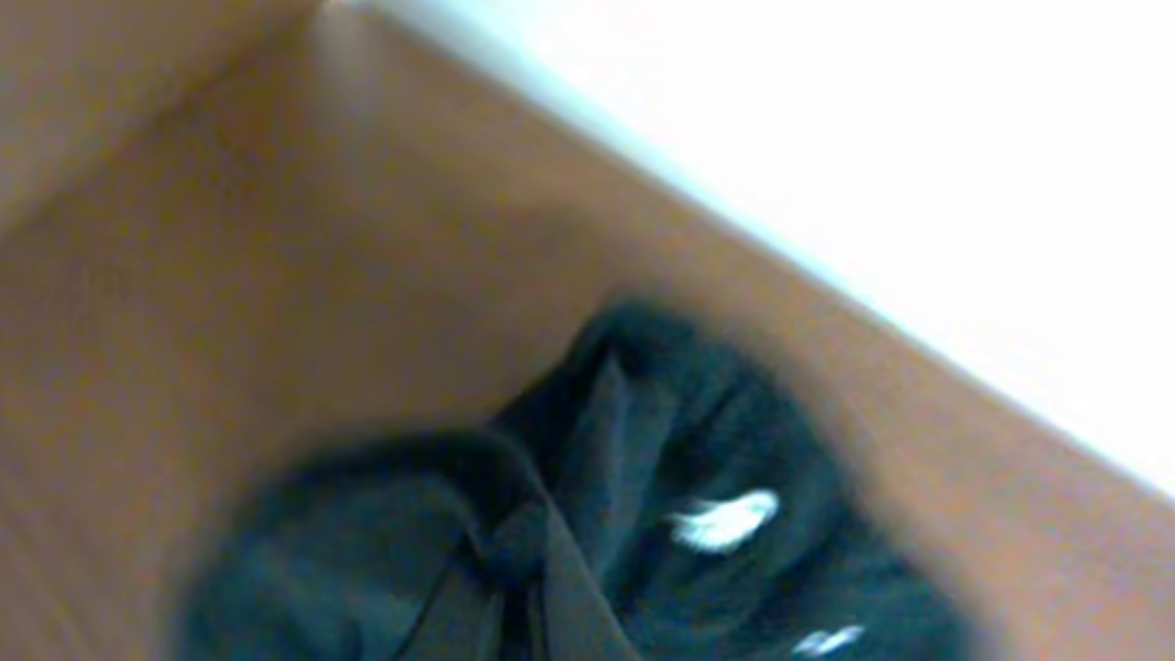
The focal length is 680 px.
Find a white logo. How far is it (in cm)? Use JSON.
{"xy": [714, 530], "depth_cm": 31.2}
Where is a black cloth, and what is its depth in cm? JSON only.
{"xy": [620, 534], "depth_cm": 30.9}
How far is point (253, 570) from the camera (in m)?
0.292
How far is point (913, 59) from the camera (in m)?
0.295
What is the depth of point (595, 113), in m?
0.410
